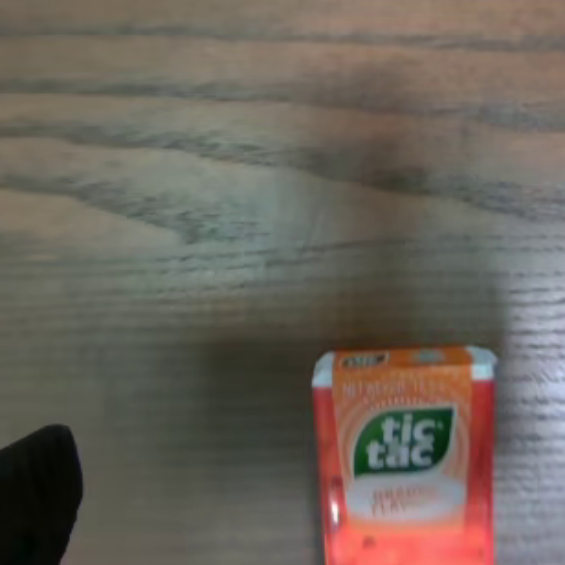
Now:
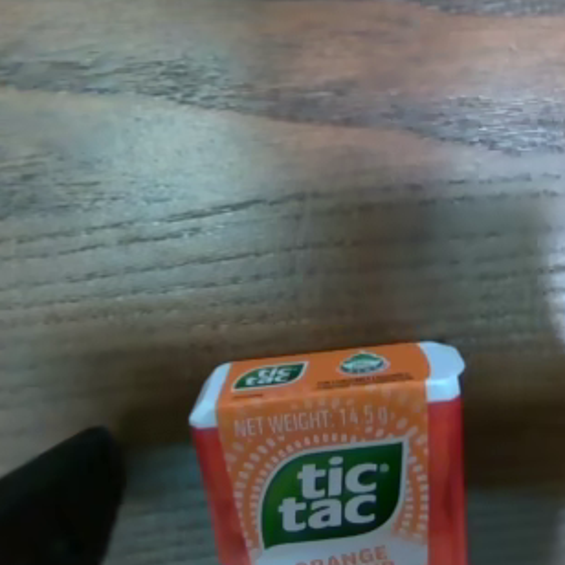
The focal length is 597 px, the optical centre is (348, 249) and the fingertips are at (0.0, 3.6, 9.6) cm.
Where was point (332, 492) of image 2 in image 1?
[404, 440]
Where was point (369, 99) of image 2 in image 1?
[438, 179]
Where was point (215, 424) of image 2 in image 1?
[330, 385]
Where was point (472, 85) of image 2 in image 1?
[508, 173]
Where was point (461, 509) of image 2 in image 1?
[489, 459]
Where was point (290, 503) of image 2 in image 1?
[374, 445]
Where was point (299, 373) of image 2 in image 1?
[384, 359]
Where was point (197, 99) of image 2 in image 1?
[315, 172]
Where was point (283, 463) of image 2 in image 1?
[372, 416]
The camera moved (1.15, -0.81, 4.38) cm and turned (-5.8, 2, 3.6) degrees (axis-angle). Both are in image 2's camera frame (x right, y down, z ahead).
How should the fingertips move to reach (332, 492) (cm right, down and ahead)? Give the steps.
In image 1: (404, 440)
Lens distortion: small
Corrected for the turn = (404, 440) rotated by (5.8, -2, -3.6) degrees = (392, 372)
Shift in y = 372 - 492 = -120 px
Pixels from centre = 372 - 249 = 123 px
Depth = (focal length × move down - pixels from centre × move ahead) / shift = (597 × (-0.81) - 123 × 4.38) / (-120) = (-483.57 - 538.74) / (-120) = -1022.31 / (-120) = 8.5 cm
Right of the camera = (x - centre x) × depth / focal length = (332 - 348) × 8.5 / 597 = -0.2 cm
Down from the camera = (y - centre y) × depth / focal length = (492 - 249) × 8.5 / 597 = 3.5 cm
From the fingertips = (right, down, depth) - fingertips = (-0.2, 3.5, 8.5) - (0.0, 3.6, 9.6) = (-0.2, -0.1, -1.1) cm
Between the fingers? yes
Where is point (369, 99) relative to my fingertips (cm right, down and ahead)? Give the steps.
In image 1: (438, 179)
Lens distortion: small
Corrected for the turn = (438, 179) rotated by (5.8, -2, -3.6) degrees = (412, 112)
Shift in x = 412 - 369 = 43 px
Pixels from centre = 412 - 348 = 64 px
Depth = (focal length × move right - pixels from centre × move ahead) / shift = (597 × 1.15 - 64 × 4.38) / 43 = (686.55 - 280.32) / 43 = 406.23 / 43 = 9.4 cm
Right of the camera = (x - centre x) × depth / focal length = (369 - 348) × 9.4 / 597 = 0.3 cm
Down from the camera = (y - centre y) × depth / focal length = (99 - 249) × 9.4 / 597 = -2.4 cm
From the fingertips = (right, down, depth) - fingertips = (0.3, -2.4, 9.4) - (0.0, 3.6, 9.6) = (0.3, -6.0, -0.2) cm
Between the fingers? no
